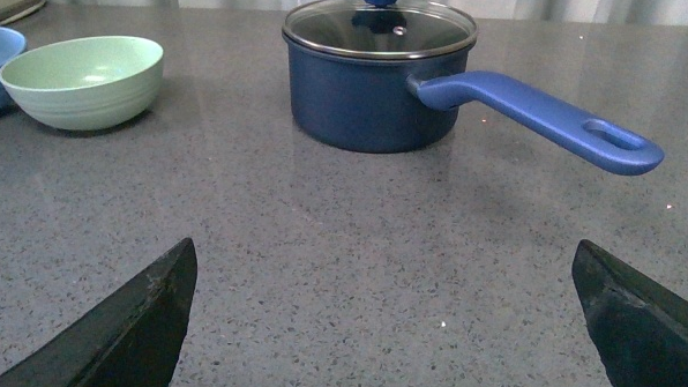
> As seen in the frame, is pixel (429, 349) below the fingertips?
Yes.
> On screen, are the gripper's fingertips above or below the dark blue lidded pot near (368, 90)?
Below.
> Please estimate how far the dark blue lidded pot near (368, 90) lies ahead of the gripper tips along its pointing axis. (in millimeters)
Around 258 mm.
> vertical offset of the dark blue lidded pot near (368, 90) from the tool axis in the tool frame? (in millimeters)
71 mm down.
